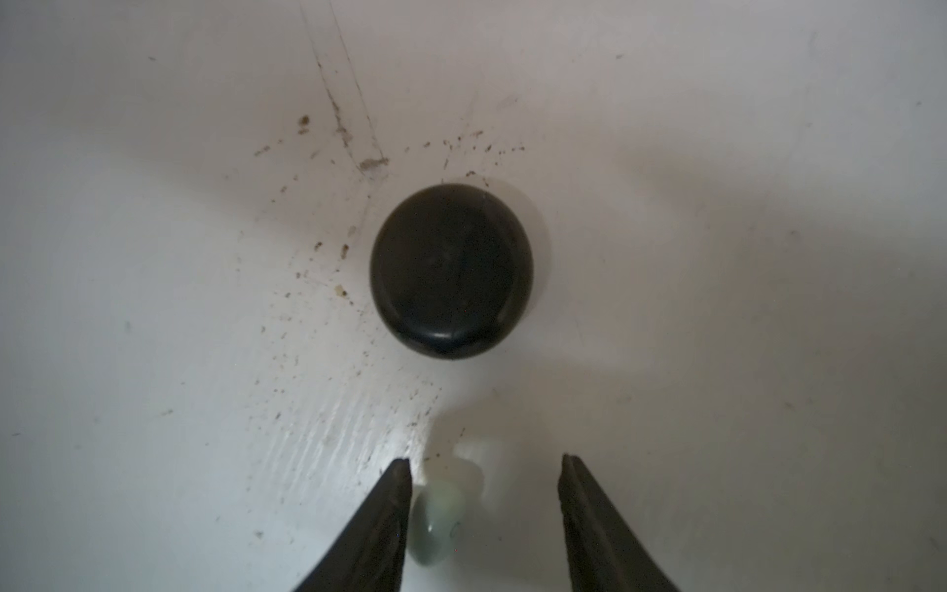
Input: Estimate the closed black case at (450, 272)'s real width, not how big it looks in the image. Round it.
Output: 5 cm.
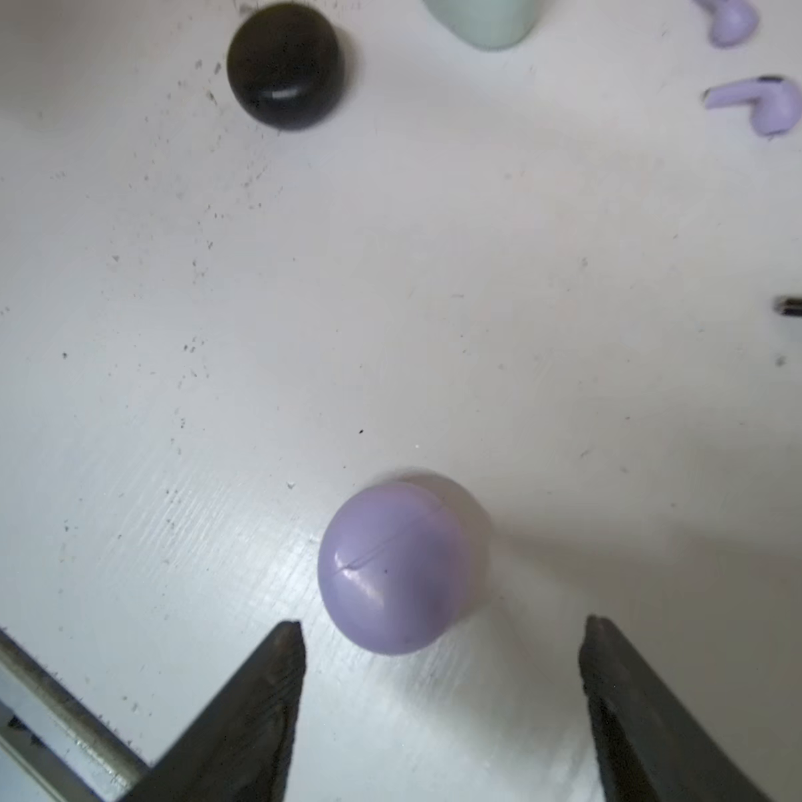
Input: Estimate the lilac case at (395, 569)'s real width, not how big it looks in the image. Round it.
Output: 5 cm.
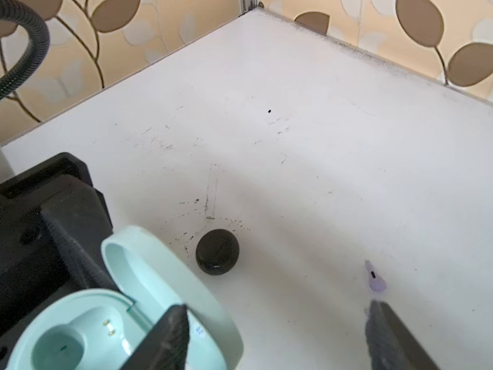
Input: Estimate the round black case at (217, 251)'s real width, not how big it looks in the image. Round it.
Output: 5 cm.
